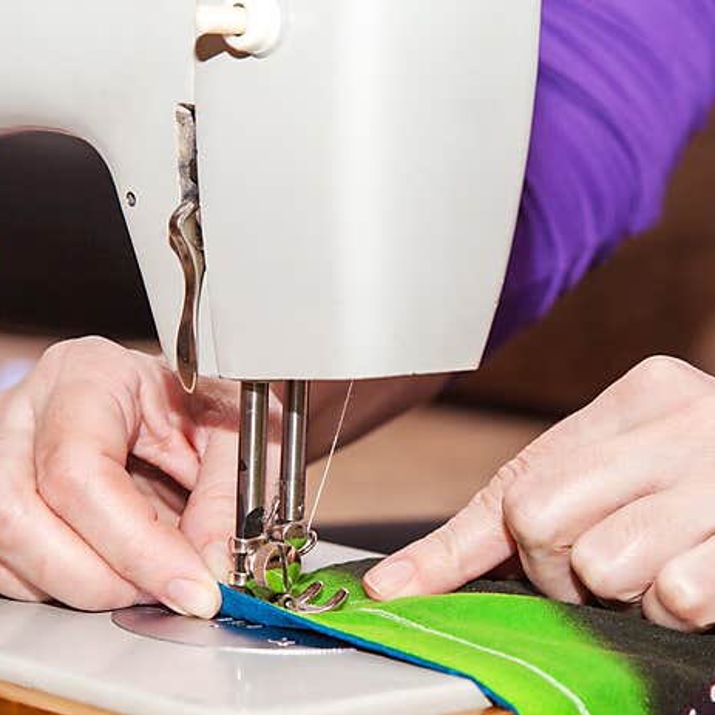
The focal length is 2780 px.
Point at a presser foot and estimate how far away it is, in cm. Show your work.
Pixel: (280, 569)
Edges: (235, 538), (338, 607)
Size in the image = √((338 − 235)² + (607 − 538)²) = 124 px
Real size ≈ 3.0 cm
Distance from the camera = focal length × real size / size in the image = 2780 × 3.0 / 124 = 67.3 cm
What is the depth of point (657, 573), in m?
0.646
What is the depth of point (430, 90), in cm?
61.4
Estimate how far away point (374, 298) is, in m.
0.621
